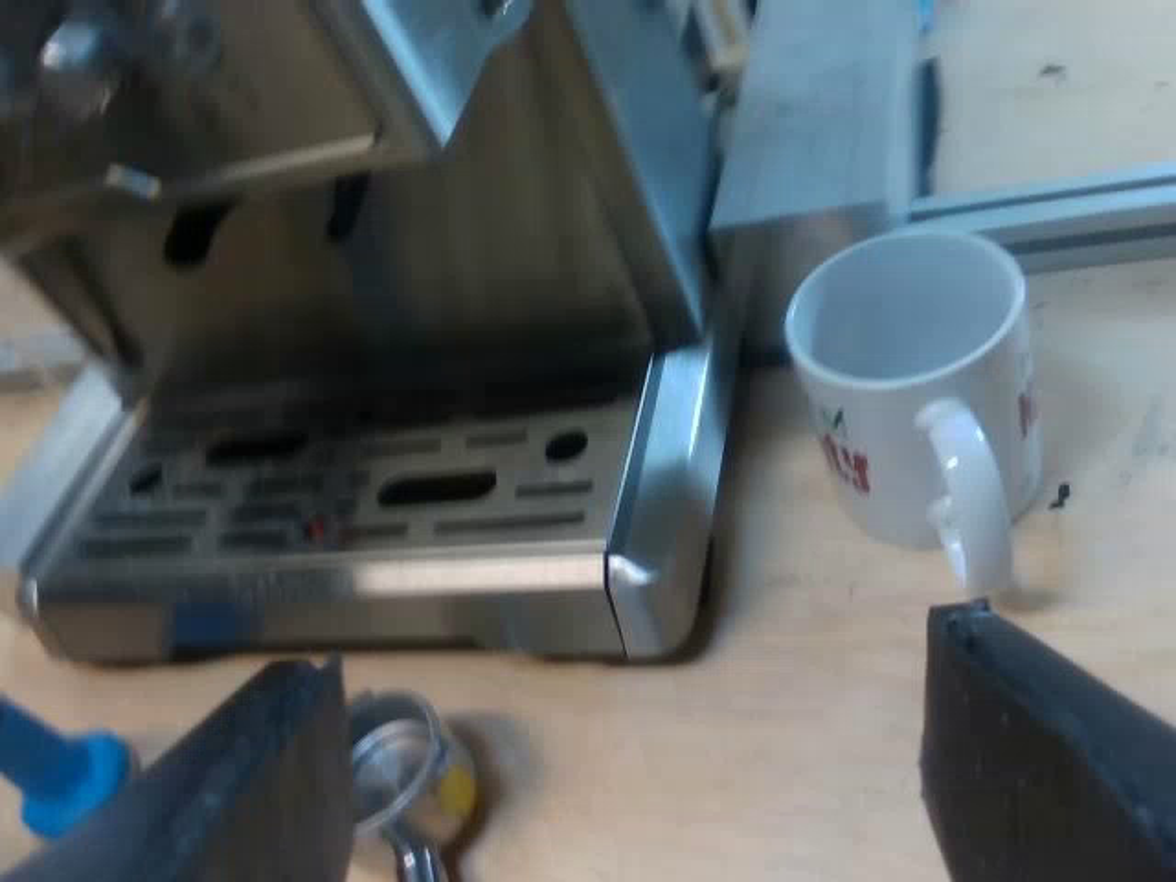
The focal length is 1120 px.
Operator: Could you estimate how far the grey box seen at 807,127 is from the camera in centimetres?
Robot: 51.3 centimeters
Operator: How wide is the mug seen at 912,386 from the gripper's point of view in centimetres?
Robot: 7.8 centimeters
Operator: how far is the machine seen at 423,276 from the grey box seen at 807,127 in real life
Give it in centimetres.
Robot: 18.8 centimeters
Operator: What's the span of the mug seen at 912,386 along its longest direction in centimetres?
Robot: 12.0 centimeters
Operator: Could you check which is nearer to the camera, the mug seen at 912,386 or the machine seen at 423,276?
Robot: The mug
